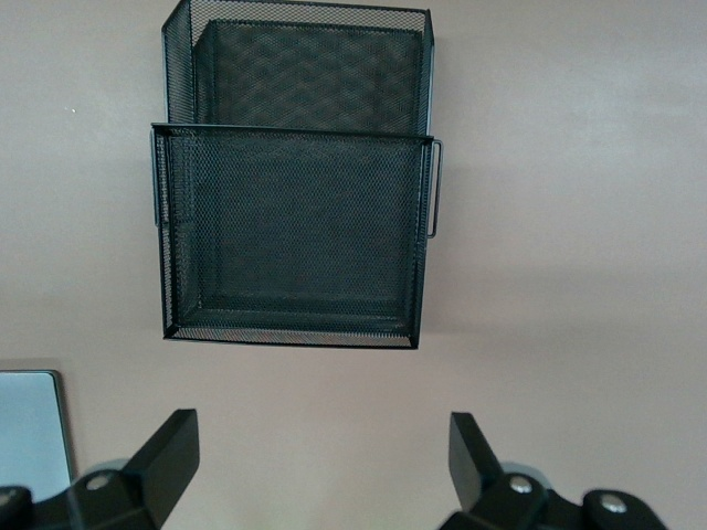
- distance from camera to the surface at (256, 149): 50 cm
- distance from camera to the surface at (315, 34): 49 cm
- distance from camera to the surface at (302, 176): 51 cm
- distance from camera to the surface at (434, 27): 49 cm
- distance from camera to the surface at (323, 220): 52 cm
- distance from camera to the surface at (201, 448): 60 cm
